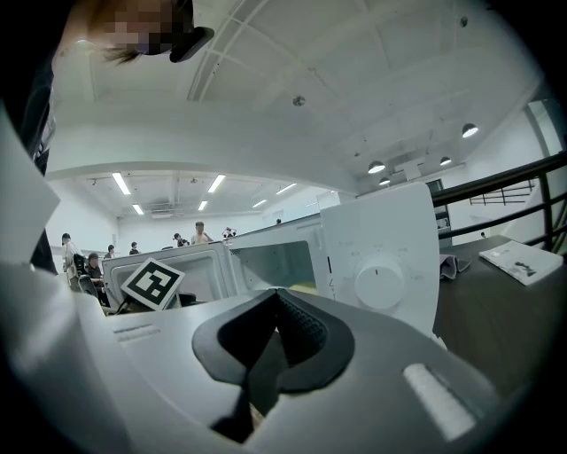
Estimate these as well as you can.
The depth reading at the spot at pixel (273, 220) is 18.6 ft.
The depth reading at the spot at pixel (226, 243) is 1.3 ft.
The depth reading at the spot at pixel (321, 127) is 8.9 ft.
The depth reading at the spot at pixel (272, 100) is 6.6 ft.
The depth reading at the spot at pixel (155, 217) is 13.1 ft.
